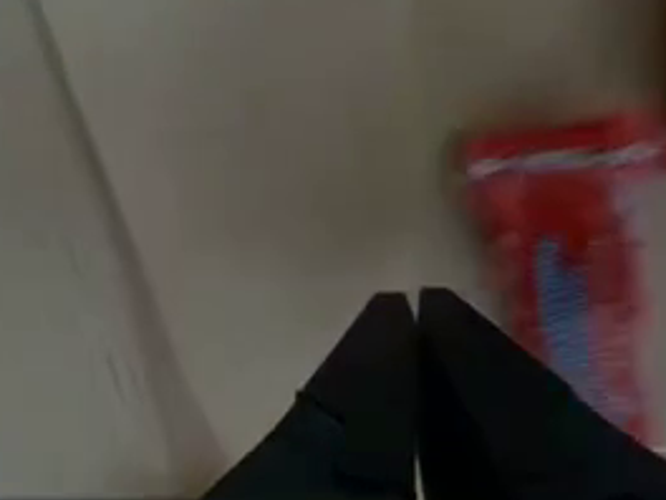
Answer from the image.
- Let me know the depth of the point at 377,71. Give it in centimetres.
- 10.9 cm.
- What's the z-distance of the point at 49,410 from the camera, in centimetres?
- 12.8 cm.
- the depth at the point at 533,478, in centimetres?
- 6.3 cm.
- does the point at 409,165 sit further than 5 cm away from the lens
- Yes.
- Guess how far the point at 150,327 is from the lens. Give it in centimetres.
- 12.3 cm.
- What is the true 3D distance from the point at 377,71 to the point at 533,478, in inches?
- 2.5 in.
